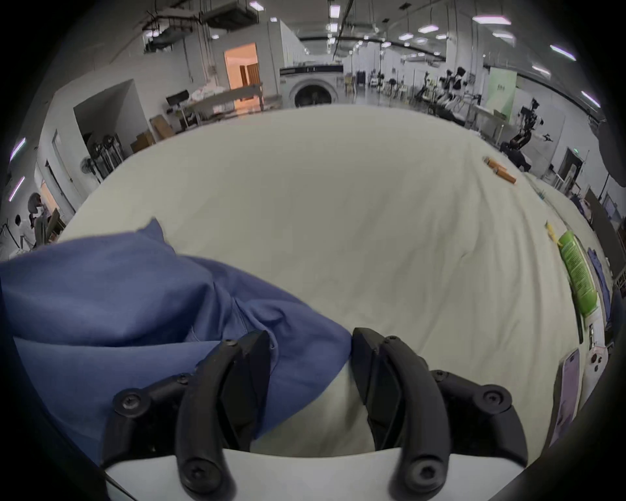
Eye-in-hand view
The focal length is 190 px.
The depth of the spot at pixel column 433, row 170 is 244 mm.
The depth of the spot at pixel column 221, row 172 is 278 mm.
The depth of the spot at pixel column 275, row 99 is 4677 mm.
The depth of the spot at pixel column 181, row 127 is 3839 mm.
The depth of the spot at pixel column 351, row 112 is 518 mm.
The depth of the spot at pixel column 184, row 188 is 264 mm.
